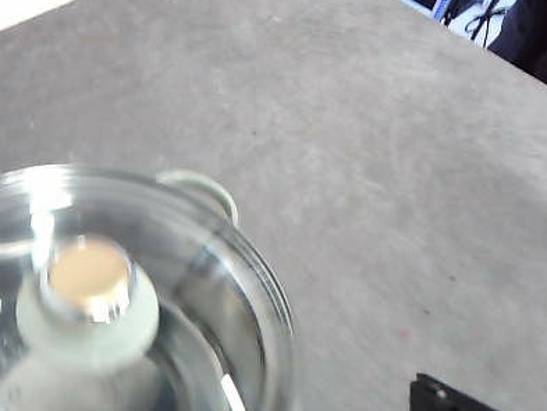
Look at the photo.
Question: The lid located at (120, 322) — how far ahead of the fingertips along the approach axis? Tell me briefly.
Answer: I'd say 7in.

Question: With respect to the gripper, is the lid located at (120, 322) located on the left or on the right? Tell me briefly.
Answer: My answer: left.

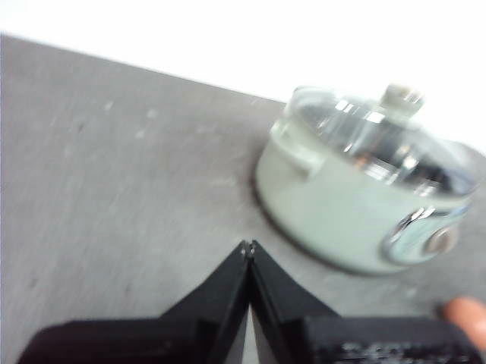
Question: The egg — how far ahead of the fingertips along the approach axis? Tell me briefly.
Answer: I'd say 7in.

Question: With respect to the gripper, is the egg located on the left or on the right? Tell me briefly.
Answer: My answer: right.

